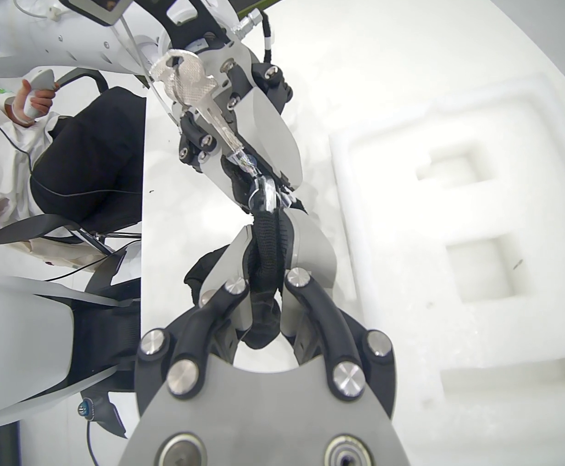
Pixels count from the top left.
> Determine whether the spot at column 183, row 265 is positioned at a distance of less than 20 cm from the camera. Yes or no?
No
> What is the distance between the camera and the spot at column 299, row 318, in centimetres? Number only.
8.3
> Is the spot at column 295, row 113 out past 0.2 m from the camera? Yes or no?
Yes
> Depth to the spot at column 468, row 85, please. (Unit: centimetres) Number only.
22.6
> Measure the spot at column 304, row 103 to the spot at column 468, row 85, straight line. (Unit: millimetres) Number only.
195
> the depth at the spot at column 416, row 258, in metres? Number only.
0.187
